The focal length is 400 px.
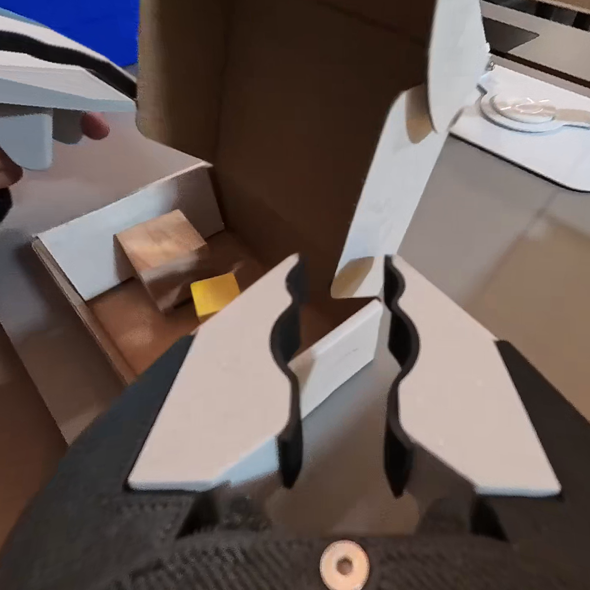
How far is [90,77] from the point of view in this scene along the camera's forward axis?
0.686 ft

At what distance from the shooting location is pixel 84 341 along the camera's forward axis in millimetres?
251

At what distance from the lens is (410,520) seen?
0.174 meters

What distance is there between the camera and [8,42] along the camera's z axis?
22.7cm

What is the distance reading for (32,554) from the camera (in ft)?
0.198

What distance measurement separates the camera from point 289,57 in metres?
0.180

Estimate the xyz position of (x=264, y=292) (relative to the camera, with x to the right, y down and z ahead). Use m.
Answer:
(-0.007, -0.001, 0.111)

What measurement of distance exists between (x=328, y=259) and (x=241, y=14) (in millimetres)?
125

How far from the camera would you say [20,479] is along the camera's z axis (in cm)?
28.1

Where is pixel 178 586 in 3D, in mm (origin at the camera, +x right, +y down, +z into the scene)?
(-13, 35, 51)

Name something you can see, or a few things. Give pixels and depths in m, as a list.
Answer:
- larger bare wooden cube [162,253]: 0.233 m
- yellow cube [214,294]: 0.229 m

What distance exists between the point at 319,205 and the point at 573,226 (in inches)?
8.60

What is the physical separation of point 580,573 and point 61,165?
1.380 feet

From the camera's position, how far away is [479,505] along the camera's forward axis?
0.060 m
